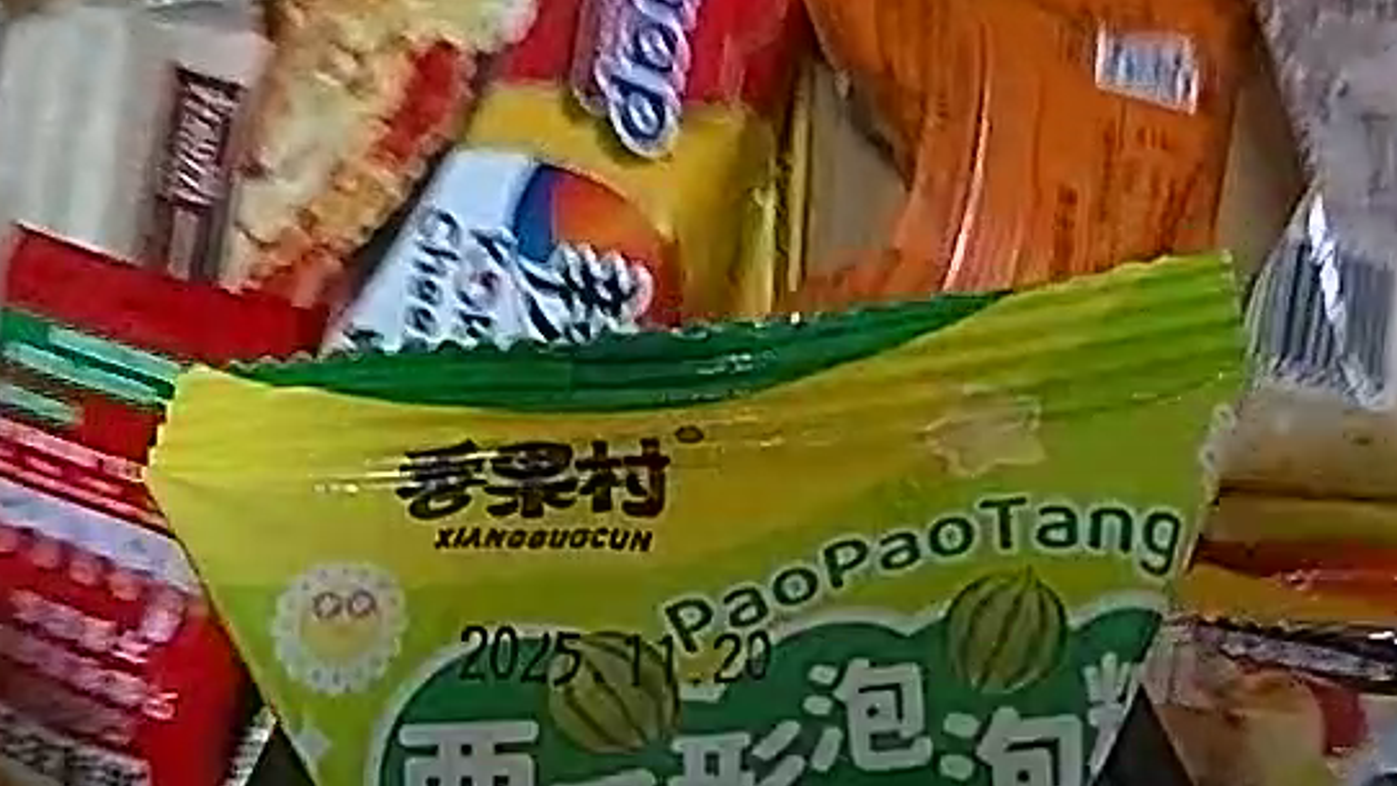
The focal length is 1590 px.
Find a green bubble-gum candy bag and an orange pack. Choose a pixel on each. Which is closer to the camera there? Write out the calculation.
Green bubble-gum candy bag: pixel (702, 673), depth: about 8.9 cm
Orange pack: pixel (1003, 150), depth: about 24.0 cm
Compare the depths: 8.9 < 24.0
Closer: green bubble-gum candy bag
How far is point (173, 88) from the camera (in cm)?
27.2
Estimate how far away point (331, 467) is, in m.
0.09
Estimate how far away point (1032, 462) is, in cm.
9.1
